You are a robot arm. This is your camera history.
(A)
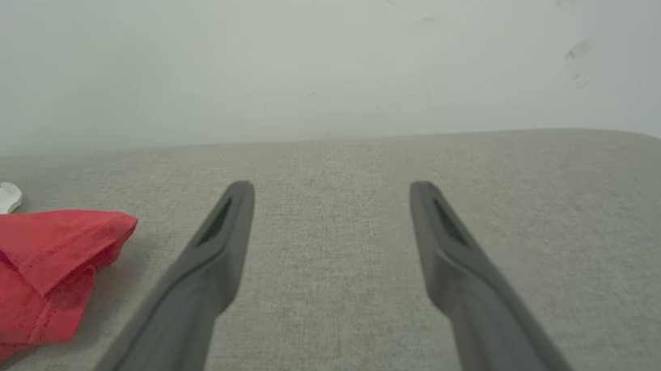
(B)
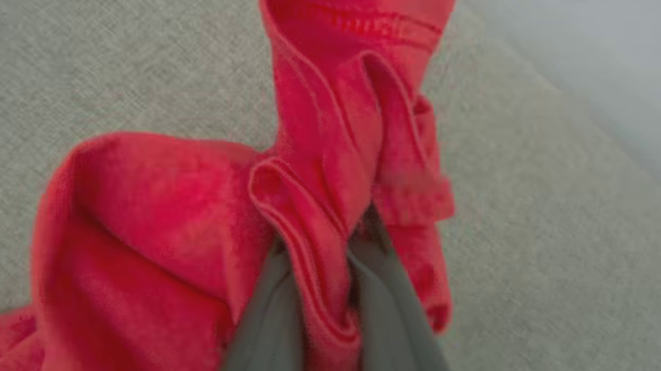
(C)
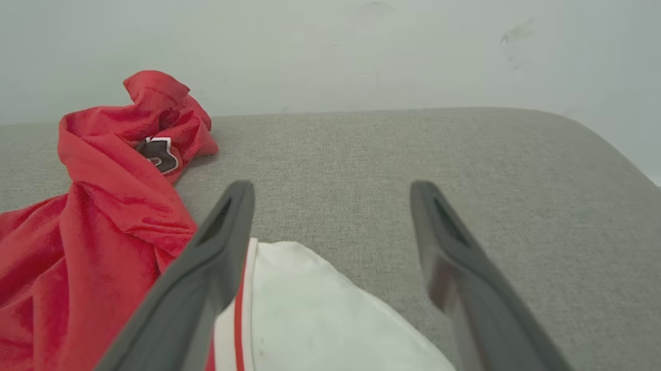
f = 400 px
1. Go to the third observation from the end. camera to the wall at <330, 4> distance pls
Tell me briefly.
About 0.500 m.
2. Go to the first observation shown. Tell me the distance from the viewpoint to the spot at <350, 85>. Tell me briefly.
The camera is 0.558 m from the spot at <350, 85>.
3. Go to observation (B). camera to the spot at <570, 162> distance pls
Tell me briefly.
Approximately 0.190 m.
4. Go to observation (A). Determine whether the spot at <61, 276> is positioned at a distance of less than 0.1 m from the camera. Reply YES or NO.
NO
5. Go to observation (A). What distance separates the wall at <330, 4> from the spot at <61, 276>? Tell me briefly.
Around 0.438 m, point to point.
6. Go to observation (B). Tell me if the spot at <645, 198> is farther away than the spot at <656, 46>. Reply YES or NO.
NO
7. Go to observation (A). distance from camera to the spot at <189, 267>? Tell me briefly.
I'd say 0.081 m.
